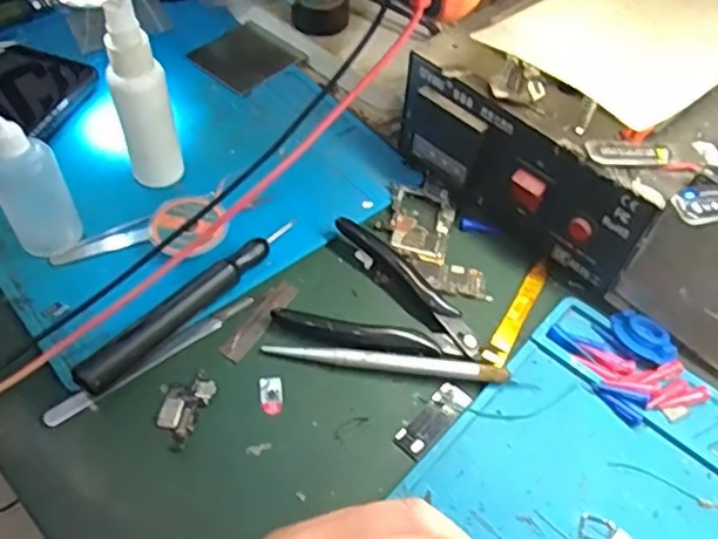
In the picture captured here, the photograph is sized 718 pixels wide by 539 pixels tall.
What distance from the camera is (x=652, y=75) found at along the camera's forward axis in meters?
0.344

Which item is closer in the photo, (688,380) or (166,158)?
(688,380)

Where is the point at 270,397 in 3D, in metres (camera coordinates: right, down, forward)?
(-0.045, 0.066, 0.339)

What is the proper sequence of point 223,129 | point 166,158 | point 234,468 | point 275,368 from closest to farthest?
point 234,468, point 275,368, point 166,158, point 223,129

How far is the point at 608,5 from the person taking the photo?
1.257 ft

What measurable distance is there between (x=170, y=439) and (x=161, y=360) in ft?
0.144

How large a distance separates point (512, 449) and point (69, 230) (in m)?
0.269

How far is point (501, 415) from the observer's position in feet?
1.101

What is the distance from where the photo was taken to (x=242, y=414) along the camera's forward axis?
1.090ft

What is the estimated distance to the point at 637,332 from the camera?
358 mm

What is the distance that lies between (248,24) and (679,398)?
410 mm

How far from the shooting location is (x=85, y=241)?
1.275ft

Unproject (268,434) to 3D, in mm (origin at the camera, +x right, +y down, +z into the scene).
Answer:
(-45, 81, 327)

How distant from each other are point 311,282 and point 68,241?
141 millimetres

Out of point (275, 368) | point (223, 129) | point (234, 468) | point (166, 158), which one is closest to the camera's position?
point (234, 468)

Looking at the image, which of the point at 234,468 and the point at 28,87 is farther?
the point at 28,87

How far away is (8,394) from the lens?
326 millimetres

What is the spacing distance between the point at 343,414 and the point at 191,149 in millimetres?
205

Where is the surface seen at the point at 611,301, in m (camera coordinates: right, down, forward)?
(0.143, 0.018, 0.374)

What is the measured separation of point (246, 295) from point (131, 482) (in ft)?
0.381

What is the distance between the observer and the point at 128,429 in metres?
0.324

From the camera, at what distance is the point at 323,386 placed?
0.344m
